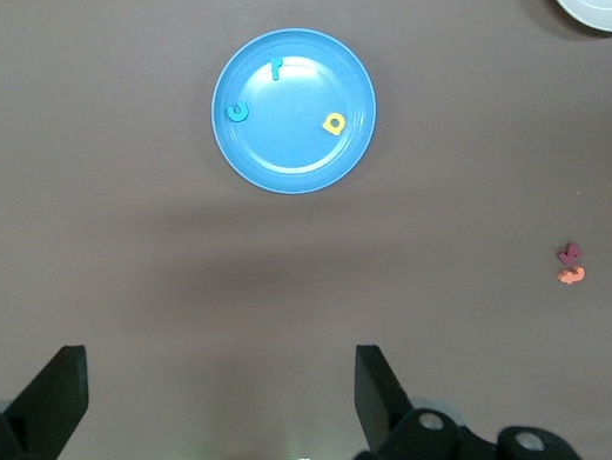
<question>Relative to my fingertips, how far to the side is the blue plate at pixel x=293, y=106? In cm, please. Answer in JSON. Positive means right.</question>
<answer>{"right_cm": 6.1}</answer>
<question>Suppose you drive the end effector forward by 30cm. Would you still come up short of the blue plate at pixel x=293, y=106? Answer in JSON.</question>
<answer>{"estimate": true}</answer>
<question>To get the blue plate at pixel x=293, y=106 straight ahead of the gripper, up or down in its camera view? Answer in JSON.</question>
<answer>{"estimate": "up"}</answer>
